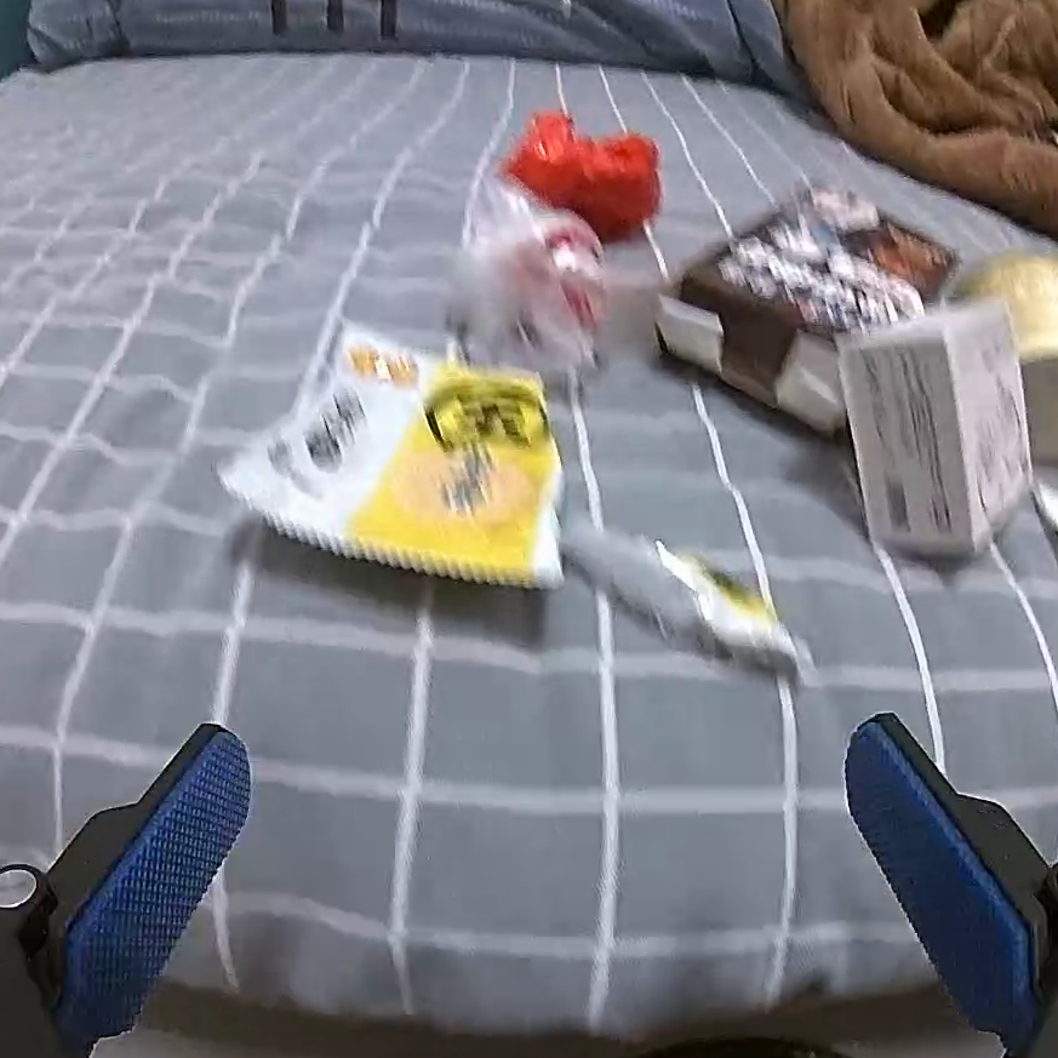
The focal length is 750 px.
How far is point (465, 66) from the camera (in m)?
0.70
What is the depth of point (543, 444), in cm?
22.9
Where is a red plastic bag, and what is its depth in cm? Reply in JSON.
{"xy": [600, 179], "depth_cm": 33.5}
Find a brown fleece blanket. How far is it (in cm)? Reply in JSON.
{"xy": [950, 59], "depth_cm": 60.6}
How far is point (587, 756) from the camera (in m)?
0.18
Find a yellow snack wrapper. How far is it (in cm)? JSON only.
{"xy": [425, 464], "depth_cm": 21.4}
